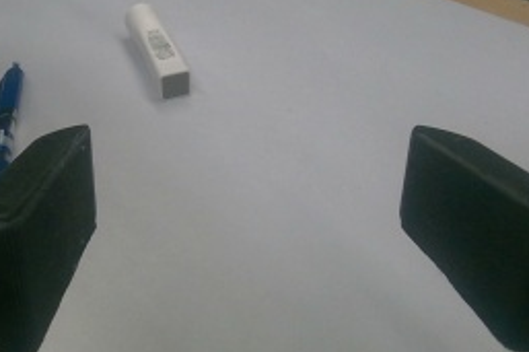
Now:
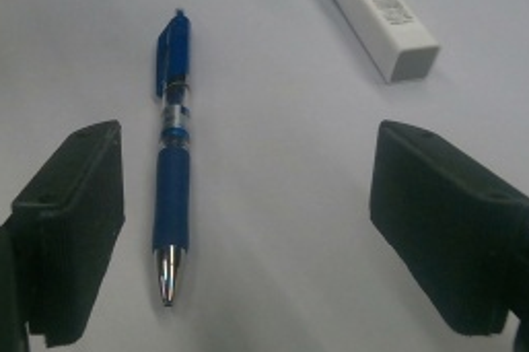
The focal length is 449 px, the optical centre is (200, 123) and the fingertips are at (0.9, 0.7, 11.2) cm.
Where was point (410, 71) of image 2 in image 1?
[175, 90]
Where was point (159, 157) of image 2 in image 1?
out of view
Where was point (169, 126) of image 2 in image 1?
out of view
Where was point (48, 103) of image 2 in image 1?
out of view
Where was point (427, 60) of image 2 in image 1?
[185, 81]
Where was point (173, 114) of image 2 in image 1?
out of view
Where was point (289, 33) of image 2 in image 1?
[99, 72]
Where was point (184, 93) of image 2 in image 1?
[10, 122]
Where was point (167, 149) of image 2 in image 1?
out of view
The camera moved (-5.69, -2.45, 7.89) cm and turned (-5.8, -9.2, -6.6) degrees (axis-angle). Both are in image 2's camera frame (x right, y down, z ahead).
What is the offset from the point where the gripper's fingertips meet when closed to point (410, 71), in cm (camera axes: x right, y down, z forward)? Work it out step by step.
Same point in image 1: (175, 90)
Lens distortion: small
Without the rotation = (175, 90) rotated by (5.8, 9.2, 6.6) degrees = (254, 45)
Shift in x = 254 - 410 = -156 px
Pixels from centre = 254 - 200 = 54 px
Depth = (focal length × move right - pixels from centre × move ahead) / shift = (449 × (-5.69) - 54 × 7.89) / (-156) = (-2554.81 - 426.06) / (-156) = -2980.87 / (-156) = 19.1 cm
Right of the camera = (x - centre x) × depth / focal length = (410 - 200) × 19.1 / 449 = 8.9 cm
Down from the camera = (y - centre y) × depth / focal length = (71 - 123) × 19.1 / 449 = -2.2 cm
Offset = (right, down, depth) - fingertips = (8.9, -2.2, 19.1) - (0.9, 0.7, 11.2) = (8.0, -2.9, 7.9) cm
Between the fingers? no
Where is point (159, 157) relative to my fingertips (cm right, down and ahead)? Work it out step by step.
Same point in image 1: out of view, so can't triangulate
Depth ≈ 16.0 cm
Right of the camera = (x - centre x) × depth / focal length = (159 - 200) × 16.0 / 449 = -1.5 cm
Down from the camera = (y - centre y) × depth / focal length = (157 - 123) × 16.0 / 449 = 1.2 cm
Offset = (right, down, depth) - fingertips = (-1.5, 1.2, 16.0) - (0.9, 0.7, 11.2) = (-2.4, 0.5, 4.8) cm
Between the fingers? no
